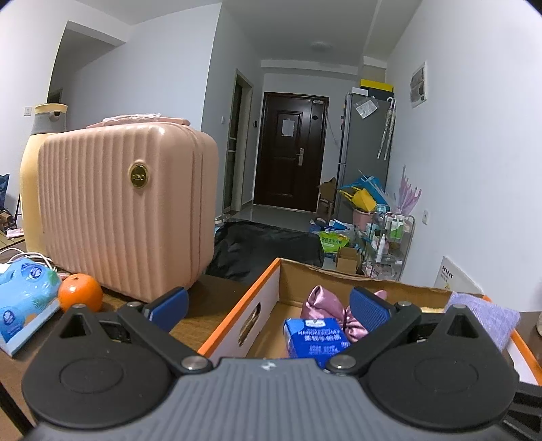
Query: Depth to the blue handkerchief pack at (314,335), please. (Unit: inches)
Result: 8.4 in.
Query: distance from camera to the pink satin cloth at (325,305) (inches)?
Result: 11.2 in.
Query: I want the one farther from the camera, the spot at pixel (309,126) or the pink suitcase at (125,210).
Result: The spot at pixel (309,126).
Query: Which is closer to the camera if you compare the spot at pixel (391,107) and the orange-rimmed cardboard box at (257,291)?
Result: The orange-rimmed cardboard box at (257,291).
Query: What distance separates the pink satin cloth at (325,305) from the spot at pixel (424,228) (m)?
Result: 1.540 m.
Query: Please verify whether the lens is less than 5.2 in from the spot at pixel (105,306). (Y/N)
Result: N.
